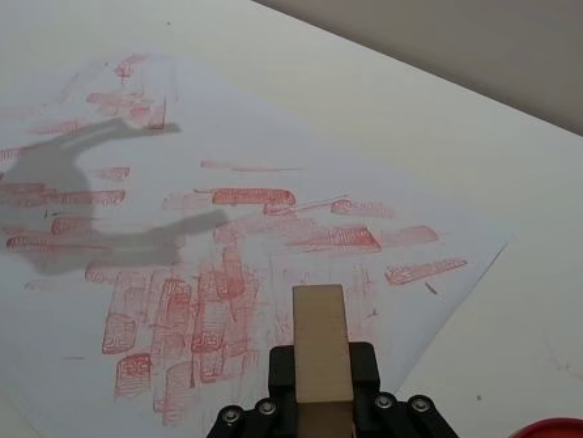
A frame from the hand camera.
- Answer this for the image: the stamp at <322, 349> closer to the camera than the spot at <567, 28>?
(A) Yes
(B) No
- A
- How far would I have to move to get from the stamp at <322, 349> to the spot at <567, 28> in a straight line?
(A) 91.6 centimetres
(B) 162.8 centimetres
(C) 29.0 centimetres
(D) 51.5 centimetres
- C
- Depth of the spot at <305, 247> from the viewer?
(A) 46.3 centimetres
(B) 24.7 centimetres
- B
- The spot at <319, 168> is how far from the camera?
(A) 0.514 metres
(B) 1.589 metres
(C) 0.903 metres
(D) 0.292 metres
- D
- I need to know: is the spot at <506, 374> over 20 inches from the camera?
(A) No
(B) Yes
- A
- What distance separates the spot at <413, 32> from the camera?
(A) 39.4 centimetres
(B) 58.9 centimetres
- A
